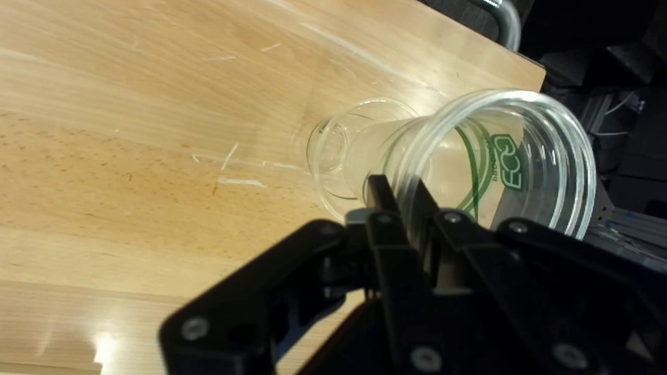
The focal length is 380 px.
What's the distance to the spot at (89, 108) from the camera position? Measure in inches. 12 in
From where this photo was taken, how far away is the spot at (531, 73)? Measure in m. 0.44 m
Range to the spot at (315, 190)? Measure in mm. 378 mm
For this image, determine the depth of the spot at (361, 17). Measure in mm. 354 mm
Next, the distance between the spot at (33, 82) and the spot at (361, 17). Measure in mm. 267 mm
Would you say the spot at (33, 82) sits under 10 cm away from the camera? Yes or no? no
